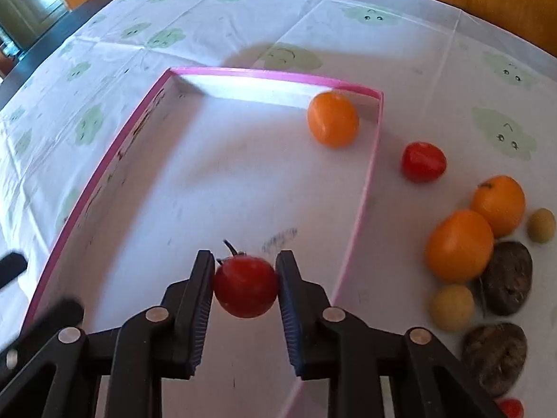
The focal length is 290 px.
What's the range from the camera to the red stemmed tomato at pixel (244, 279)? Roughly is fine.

10 cm

